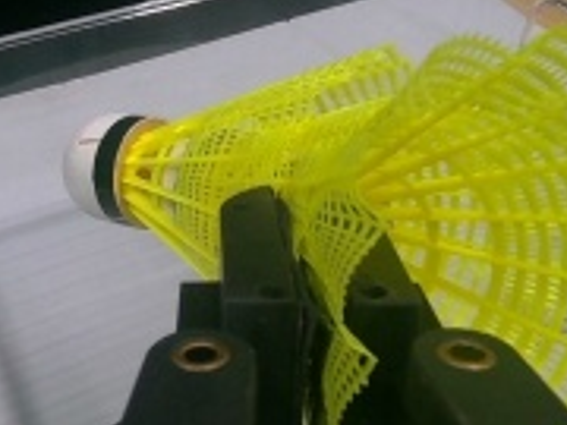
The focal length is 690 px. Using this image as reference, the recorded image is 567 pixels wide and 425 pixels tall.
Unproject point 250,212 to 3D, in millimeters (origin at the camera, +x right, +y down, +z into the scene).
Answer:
(-5, 0, 100)

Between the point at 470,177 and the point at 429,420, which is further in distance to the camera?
the point at 470,177

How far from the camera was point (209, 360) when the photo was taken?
68 millimetres

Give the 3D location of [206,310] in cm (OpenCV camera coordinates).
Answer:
(-1.0, 1.2, 8.5)

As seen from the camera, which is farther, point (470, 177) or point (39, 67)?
point (39, 67)

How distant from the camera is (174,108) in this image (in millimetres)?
308

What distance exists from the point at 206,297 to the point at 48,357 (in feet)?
0.50

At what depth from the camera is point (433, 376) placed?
0.214 feet

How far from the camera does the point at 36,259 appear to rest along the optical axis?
244 millimetres

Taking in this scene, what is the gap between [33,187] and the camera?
0.27 metres

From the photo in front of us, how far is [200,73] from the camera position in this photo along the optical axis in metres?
0.33

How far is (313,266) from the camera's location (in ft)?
0.29

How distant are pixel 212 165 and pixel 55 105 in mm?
203

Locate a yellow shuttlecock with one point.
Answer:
[445, 187]

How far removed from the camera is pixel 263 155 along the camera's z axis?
0.12m

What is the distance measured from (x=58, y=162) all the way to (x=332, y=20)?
0.560 feet

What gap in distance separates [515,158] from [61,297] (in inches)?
6.43

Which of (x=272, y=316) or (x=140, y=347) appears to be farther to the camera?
(x=140, y=347)
